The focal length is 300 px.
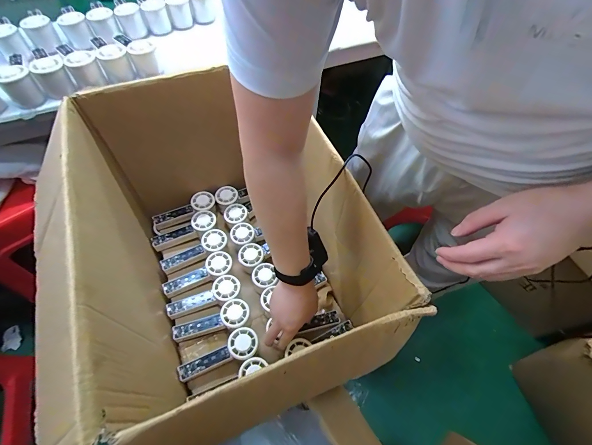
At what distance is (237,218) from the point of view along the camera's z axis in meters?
0.74

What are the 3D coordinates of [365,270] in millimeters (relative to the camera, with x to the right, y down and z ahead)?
(111, 78, 487)

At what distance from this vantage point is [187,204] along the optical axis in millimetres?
752

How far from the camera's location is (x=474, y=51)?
0.658 feet

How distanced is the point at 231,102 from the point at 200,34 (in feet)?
1.04

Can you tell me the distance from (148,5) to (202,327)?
2.552 ft

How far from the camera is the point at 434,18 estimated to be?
0.20 metres

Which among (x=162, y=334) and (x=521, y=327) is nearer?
(x=162, y=334)

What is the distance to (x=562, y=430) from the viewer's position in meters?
0.86

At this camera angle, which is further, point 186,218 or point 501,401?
point 501,401

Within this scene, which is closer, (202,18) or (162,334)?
(162,334)

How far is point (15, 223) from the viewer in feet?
2.46

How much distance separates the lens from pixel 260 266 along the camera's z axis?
2.196ft

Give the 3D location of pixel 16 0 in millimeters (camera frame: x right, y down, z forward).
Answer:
(-1053, -837, 1140)

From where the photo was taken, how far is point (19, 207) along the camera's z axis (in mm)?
742

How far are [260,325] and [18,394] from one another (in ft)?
2.78

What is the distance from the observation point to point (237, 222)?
28.84 inches

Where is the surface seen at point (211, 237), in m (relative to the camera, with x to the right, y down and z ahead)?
(-0.194, 0.034, 0.695)

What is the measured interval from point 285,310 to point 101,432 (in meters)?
0.29

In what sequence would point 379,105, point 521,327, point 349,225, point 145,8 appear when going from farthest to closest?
point 521,327, point 145,8, point 379,105, point 349,225

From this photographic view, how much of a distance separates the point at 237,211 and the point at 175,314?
0.27 m

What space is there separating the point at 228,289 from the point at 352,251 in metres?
0.28

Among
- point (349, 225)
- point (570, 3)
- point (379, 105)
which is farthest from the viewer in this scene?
point (379, 105)
